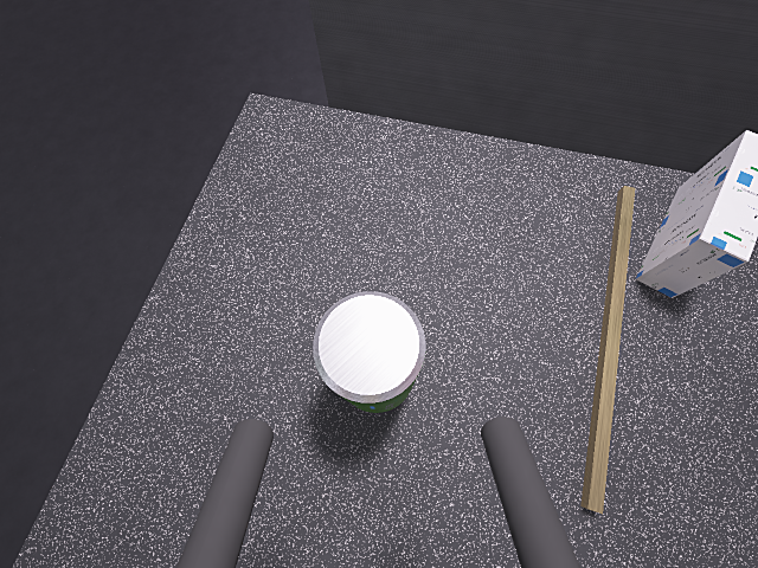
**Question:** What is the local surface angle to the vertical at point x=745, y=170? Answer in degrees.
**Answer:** 90 deg.

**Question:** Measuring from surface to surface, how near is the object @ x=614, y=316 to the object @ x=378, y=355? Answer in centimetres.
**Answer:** 14.7 centimetres.

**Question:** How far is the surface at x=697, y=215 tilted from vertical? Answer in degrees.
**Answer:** 0 deg.

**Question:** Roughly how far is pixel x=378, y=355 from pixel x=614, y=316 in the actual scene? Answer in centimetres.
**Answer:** 23.7 centimetres.

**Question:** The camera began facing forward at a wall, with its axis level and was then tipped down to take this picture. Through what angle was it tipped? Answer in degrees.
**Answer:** 69 deg.

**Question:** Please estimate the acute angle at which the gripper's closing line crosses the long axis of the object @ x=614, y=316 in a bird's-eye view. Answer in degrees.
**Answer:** 72 deg.

